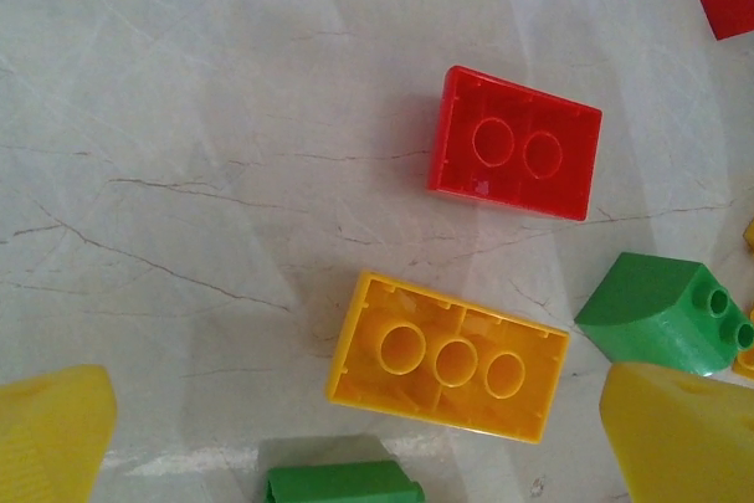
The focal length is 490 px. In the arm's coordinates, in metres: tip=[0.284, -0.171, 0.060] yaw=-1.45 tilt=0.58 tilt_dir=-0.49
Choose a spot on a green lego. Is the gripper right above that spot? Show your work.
Green lego: pixel (367, 481)
Spot straight below the gripper: (299, 337)
Gap right in the picture ≈ 0.017 m
Gap up in the picture ≈ -0.038 m
Picture right, in the arm's axes = (cos(yaw), sin(yaw)) = (cos(-1.45), sin(-1.45)) = (0.121, -0.993)
Picture up, in the arm's axes = (-sin(yaw), cos(yaw)) = (0.993, 0.121)
Move = gap right * picture right + gap up * picture up = 0.017 * (0.121, -0.993) + (-0.038) * (0.993, 0.121) = (-0.036, -0.021) m
Target = tip + move = (0.284, -0.171) + (-0.036, -0.021) = (0.248, -0.192) m
Distance to move = sqrt((-0.036)^2 + (-0.021)^2) = 0.042 m
Lined up (within 0.02 m)? 0.042 >= 0.02, so no
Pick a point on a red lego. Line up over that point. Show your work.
Red lego: pixel (516, 145)
Spot straight below the gripper: (299, 337)
Gap right in the picture ≈ 0.054 m
Gap up in the picture ≈ 0.052 m
Picture right, in the arm's axes = (cos(yaw), sin(yaw)) = (cos(-1.45), sin(-1.45)) = (0.121, -0.993)
Picture up, in the arm's axes = (-sin(yaw), cos(yaw)) = (0.993, 0.121)
Move = gap right * picture right + gap up * picture up = 0.054 * (0.121, -0.993) + 0.052 * (0.993, 0.121) = (0.058, -0.047) m
Target = tip + move = (0.284, -0.171) + (0.058, -0.047) = (0.342, -0.218) m
Distance to move = sqrt(0.058^2 + (-0.047)^2) = 0.075 m
Lined up before moving (within 0.02 m)? 0.075 >= 0.02, so no
